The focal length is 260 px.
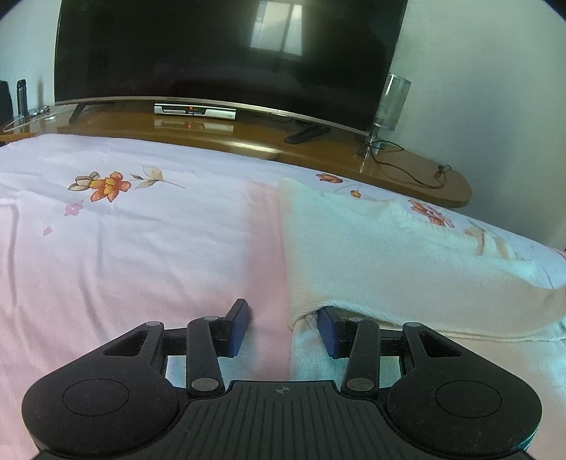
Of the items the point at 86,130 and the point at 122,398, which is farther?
the point at 86,130

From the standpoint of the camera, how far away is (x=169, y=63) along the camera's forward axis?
0.593m

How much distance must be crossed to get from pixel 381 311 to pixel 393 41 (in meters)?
0.712

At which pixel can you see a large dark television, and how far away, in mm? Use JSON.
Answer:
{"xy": [226, 52], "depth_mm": 577}

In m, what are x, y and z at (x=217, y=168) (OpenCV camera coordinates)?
(-0.070, -0.082, 0.279)

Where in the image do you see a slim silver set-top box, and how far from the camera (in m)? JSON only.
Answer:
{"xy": [195, 110], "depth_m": 0.695}

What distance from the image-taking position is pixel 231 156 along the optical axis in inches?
12.31

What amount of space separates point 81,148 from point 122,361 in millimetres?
342

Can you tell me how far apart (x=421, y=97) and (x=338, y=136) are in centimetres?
40.1

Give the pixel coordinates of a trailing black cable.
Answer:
(407, 171)

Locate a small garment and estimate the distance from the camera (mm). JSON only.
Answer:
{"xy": [371, 262], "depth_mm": 193}

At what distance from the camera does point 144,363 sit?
0.214ft

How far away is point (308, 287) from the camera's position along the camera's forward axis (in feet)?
0.519

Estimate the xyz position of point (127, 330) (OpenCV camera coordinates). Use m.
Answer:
(-0.082, 0.046, 0.120)

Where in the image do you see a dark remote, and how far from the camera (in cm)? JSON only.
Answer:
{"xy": [307, 134], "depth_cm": 69.1}

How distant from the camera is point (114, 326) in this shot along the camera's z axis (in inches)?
4.67

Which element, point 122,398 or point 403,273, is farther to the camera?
point 403,273

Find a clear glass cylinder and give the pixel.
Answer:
(391,102)

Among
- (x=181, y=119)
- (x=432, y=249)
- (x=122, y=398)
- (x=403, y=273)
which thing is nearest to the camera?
(x=122, y=398)

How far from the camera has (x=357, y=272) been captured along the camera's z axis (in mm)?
181

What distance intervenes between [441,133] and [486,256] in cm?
84.3

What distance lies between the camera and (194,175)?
257 millimetres

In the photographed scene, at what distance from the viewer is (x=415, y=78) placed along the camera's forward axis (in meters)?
0.745
